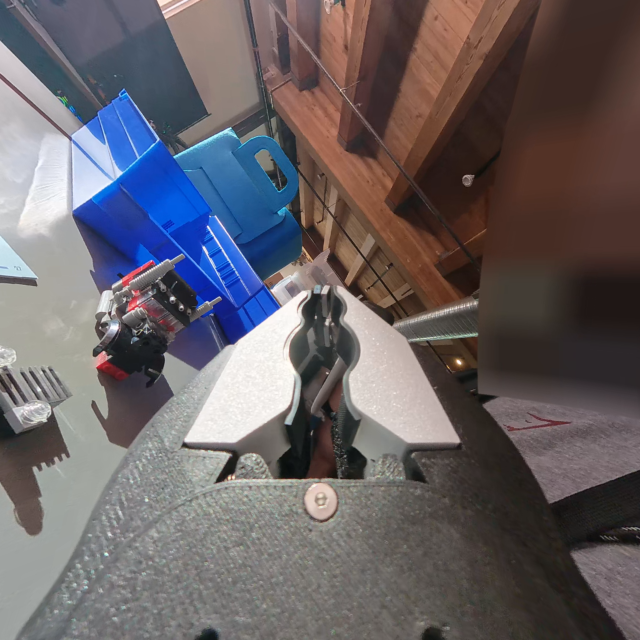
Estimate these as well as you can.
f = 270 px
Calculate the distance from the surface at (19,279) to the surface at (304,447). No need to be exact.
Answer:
0.21m
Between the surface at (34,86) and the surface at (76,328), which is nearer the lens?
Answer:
the surface at (76,328)
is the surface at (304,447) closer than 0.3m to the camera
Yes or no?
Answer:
yes
